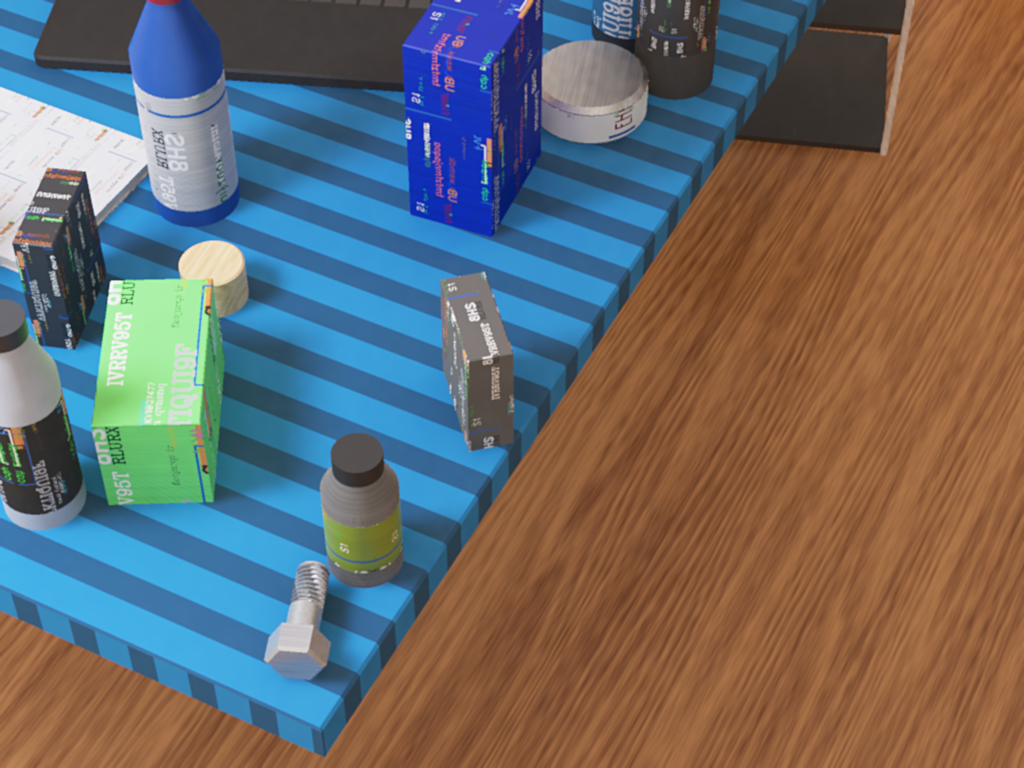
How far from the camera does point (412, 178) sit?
141.1 centimetres

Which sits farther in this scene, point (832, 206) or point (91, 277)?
point (832, 206)

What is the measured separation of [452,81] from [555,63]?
18.3cm

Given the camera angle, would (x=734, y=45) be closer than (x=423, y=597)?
No

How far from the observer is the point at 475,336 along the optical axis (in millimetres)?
1243

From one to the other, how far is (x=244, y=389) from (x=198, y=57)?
219mm

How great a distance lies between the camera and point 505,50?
133.2 centimetres

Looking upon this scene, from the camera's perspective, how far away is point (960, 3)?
9.984 ft

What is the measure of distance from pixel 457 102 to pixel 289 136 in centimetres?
19.7

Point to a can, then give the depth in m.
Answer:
(592, 92), 1.476 m

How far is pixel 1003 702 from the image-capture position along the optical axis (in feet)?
7.248

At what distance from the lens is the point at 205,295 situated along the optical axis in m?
1.279

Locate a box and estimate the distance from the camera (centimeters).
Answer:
[472,109], 134.4 centimeters

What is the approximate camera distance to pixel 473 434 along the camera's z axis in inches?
50.36

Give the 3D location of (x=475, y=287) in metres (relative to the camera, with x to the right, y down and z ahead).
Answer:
(-0.023, -0.060, 1.271)

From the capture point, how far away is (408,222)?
1.434 m

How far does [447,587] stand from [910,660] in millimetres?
520

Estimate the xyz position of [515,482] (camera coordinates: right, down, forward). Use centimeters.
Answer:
(0.4, 11.6, 241.7)

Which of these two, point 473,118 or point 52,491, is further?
point 473,118
